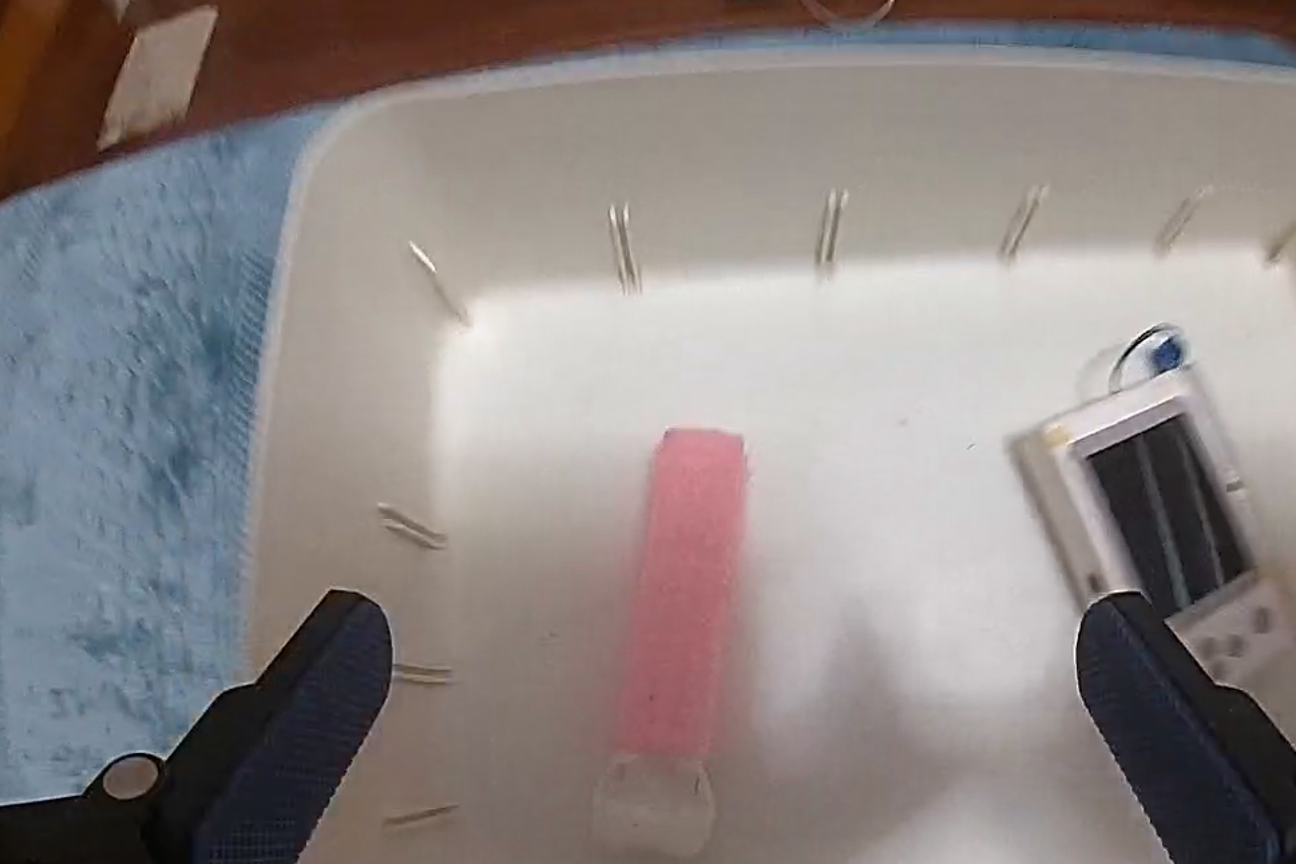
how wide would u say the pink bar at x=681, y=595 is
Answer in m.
The true width of the pink bar at x=681, y=595 is 0.023 m.
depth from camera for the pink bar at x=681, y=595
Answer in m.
Looking through the camera, the pink bar at x=681, y=595 is about 0.189 m away.
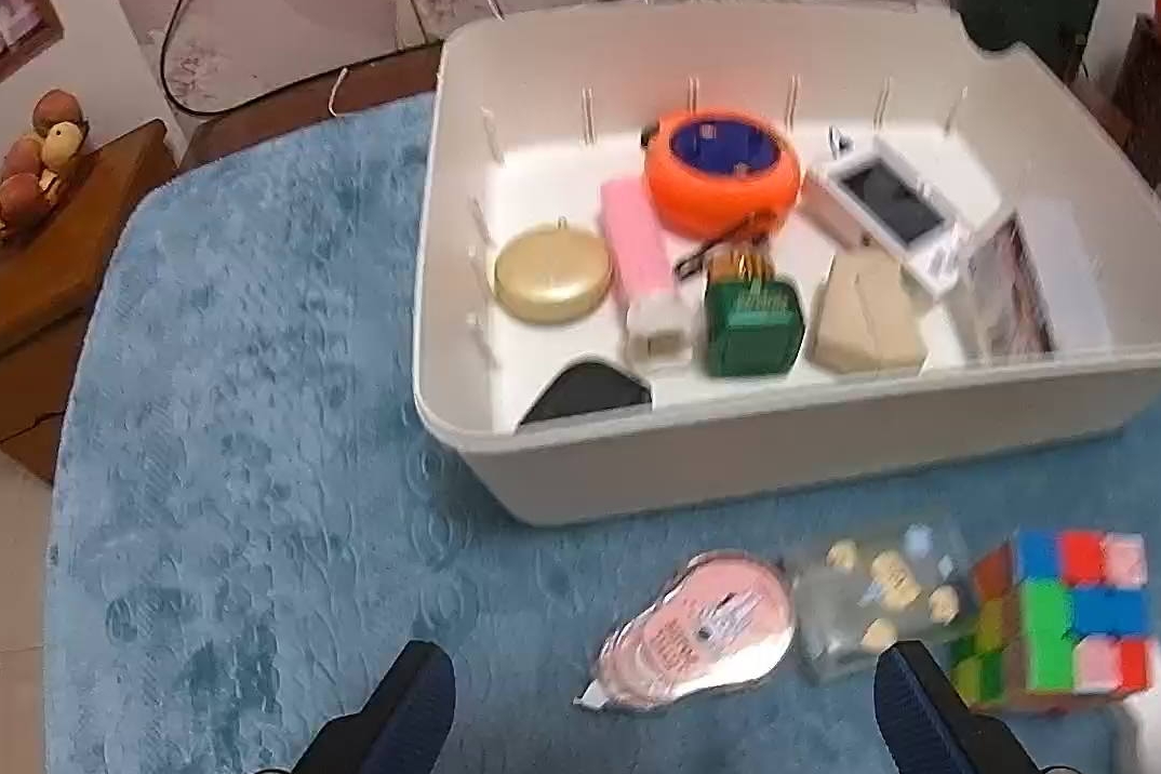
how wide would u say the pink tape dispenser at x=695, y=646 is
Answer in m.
The true width of the pink tape dispenser at x=695, y=646 is 0.037 m.
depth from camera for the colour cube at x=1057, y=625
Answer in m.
Looking through the camera, the colour cube at x=1057, y=625 is about 0.178 m away.
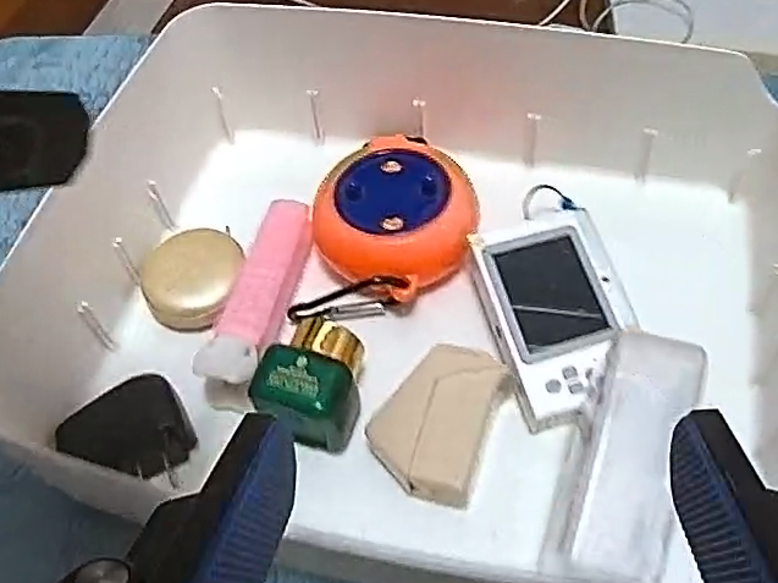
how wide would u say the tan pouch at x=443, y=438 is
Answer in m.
The true width of the tan pouch at x=443, y=438 is 0.042 m.
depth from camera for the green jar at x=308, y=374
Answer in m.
Looking through the camera, the green jar at x=308, y=374 is about 0.276 m away.
